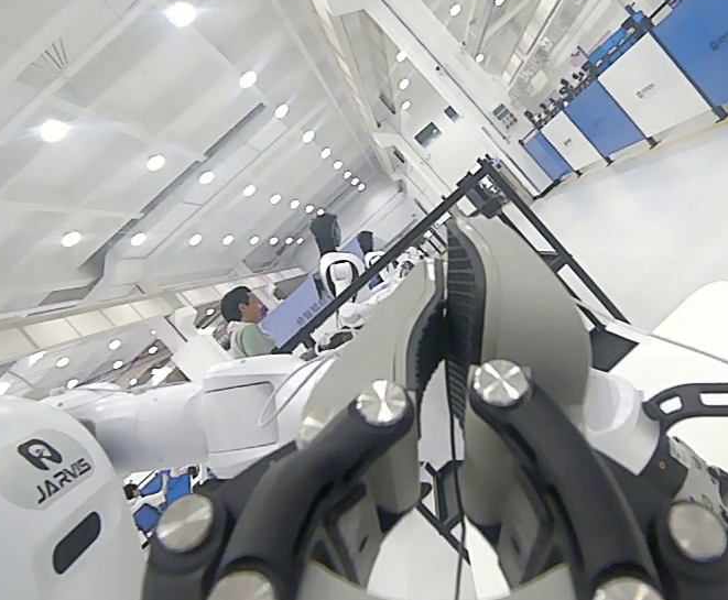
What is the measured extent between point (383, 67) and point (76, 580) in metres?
6.624

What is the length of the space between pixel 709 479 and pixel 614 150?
19.949 ft

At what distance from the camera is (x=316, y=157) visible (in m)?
6.796

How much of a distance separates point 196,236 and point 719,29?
618.4cm

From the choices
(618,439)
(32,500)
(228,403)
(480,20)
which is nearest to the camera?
(618,439)

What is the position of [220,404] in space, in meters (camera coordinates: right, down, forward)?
(-0.130, 0.098, 0.519)

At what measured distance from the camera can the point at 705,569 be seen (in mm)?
65

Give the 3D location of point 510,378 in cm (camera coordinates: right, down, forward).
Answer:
(2.5, 1.3, 8.7)

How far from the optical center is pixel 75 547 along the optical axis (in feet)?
1.508

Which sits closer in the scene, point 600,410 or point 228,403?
point 600,410

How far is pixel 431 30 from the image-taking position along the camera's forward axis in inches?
185.25

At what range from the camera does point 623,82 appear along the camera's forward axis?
4.820m

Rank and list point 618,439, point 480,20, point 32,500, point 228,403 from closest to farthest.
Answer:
point 618,439
point 32,500
point 228,403
point 480,20

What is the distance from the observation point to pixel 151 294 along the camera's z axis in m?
7.239

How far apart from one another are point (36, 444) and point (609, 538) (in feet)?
1.708

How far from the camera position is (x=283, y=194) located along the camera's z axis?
6921 millimetres

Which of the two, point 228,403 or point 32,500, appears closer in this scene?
point 32,500

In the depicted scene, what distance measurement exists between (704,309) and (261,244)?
21.680 ft

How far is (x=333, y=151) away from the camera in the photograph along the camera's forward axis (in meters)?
6.784

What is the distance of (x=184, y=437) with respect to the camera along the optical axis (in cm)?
53.6

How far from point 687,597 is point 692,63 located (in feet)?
17.512

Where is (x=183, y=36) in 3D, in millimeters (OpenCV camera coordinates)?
(-1515, -2235, 4446)
